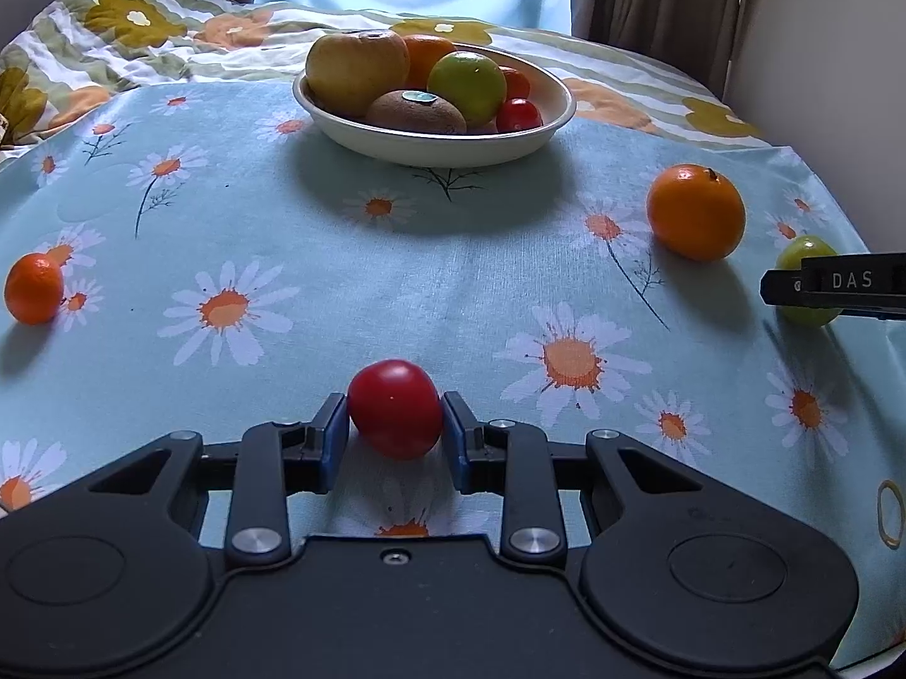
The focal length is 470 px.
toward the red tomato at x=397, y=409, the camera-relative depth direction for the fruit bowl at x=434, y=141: closer
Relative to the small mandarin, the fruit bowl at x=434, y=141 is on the right in the image.
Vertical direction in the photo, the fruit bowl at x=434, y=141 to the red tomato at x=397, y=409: down.
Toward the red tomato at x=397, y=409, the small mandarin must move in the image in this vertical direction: down.
